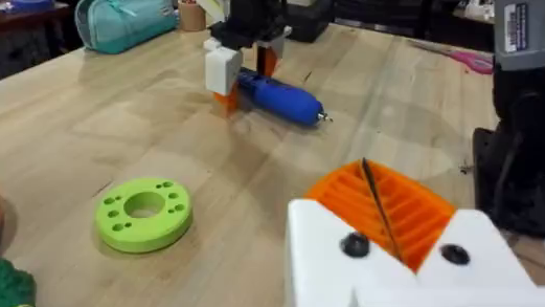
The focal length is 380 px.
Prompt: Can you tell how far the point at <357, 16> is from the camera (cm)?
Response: 188.8 cm

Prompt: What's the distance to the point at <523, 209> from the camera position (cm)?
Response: 40.8 cm

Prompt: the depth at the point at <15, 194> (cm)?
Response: 39.8 cm

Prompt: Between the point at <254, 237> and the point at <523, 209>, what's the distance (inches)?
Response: 11.4 in

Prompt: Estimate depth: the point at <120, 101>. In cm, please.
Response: 56.6 cm

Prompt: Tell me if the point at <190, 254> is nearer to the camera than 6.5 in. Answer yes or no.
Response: no

